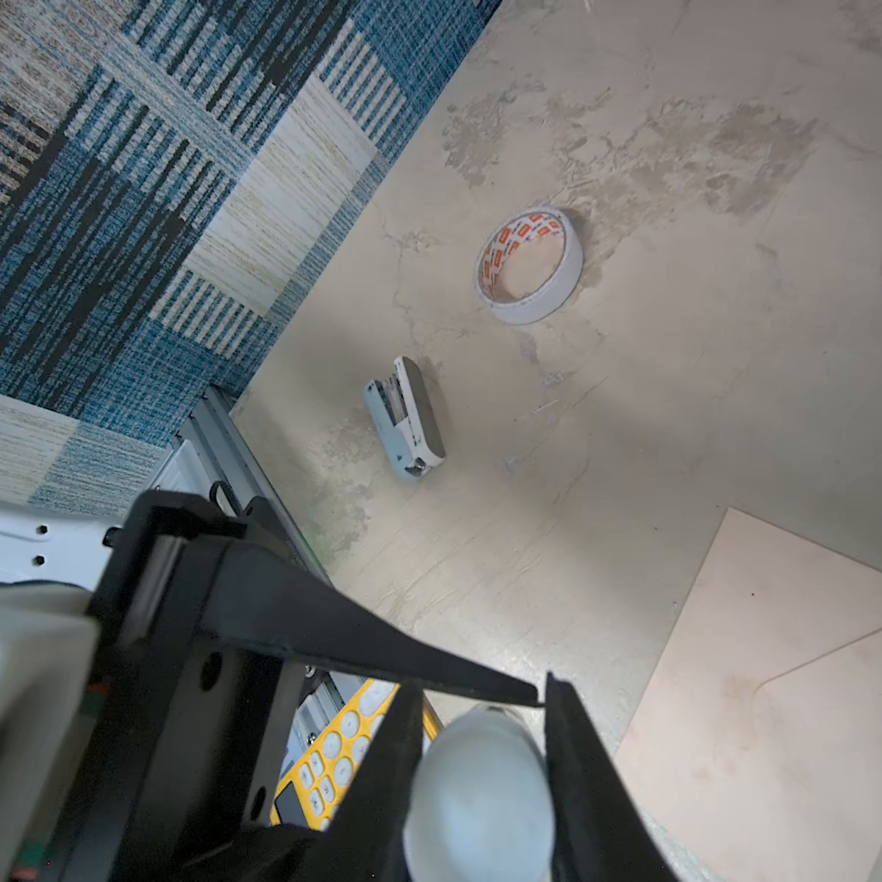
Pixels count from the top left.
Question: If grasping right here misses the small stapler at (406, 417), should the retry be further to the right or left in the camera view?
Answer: left

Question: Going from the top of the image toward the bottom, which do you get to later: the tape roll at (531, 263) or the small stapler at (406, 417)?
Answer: the small stapler

